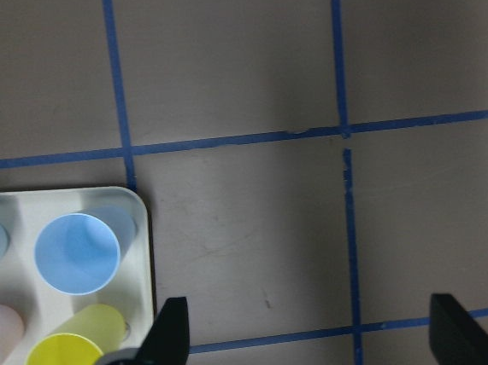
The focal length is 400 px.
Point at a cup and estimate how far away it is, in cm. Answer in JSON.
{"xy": [80, 249], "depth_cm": 40.7}
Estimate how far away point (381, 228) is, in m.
0.458
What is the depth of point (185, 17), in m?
0.418
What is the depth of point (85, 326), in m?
0.388
